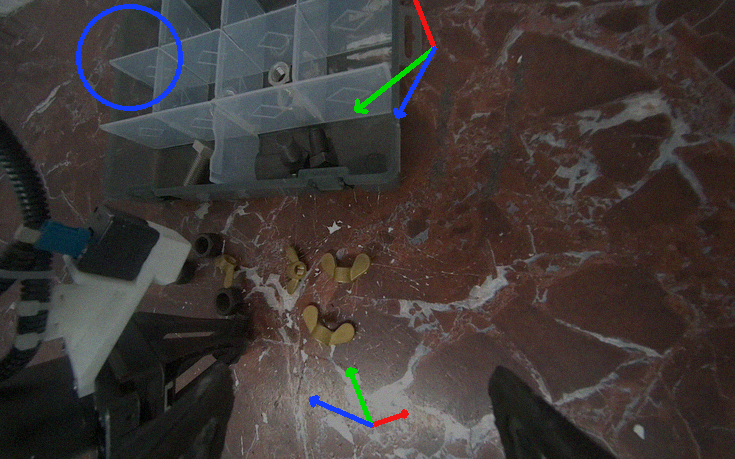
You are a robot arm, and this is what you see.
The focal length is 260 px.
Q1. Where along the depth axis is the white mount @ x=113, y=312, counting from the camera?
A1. 13.7 cm

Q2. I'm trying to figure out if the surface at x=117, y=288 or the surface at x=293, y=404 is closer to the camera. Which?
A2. the surface at x=117, y=288

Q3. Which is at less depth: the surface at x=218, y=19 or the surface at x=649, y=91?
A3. the surface at x=649, y=91

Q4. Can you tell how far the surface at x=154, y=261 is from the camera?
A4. 14.7 cm

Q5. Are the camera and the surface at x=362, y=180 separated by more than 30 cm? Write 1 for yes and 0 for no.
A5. 0

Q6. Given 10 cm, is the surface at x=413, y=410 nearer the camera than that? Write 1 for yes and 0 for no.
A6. 0

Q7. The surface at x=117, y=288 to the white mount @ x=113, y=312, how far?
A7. 1.2 cm

